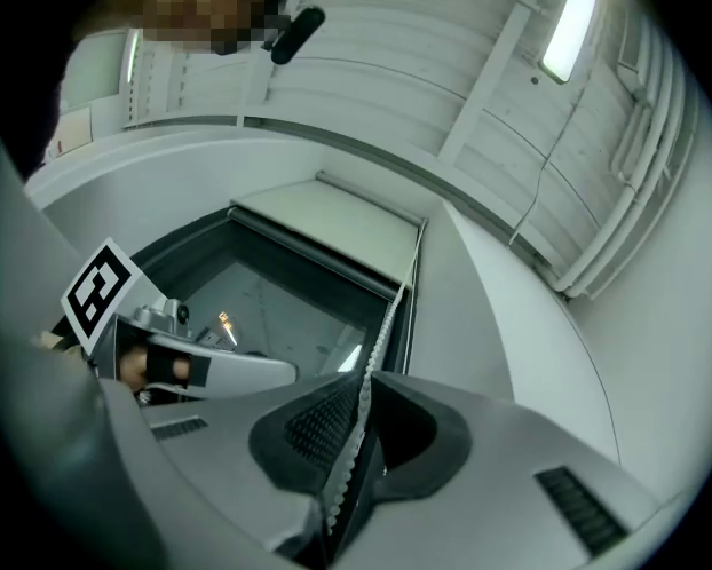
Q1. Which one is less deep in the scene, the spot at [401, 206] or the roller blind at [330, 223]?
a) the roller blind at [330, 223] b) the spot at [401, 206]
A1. a) the roller blind at [330, 223]

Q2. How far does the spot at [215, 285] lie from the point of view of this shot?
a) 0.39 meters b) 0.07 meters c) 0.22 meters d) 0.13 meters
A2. a) 0.39 meters

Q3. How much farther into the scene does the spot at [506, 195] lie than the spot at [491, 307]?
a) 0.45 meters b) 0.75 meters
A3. b) 0.75 meters

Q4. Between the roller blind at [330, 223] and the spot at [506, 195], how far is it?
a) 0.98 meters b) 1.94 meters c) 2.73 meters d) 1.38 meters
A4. d) 1.38 meters

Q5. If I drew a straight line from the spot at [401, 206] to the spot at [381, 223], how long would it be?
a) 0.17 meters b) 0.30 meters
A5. b) 0.30 meters

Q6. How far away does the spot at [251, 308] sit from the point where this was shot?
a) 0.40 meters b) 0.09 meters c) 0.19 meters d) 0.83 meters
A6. a) 0.40 meters

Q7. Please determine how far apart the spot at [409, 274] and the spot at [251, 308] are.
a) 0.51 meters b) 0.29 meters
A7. a) 0.51 meters

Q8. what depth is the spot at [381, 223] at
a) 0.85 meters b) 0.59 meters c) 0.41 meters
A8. a) 0.85 meters

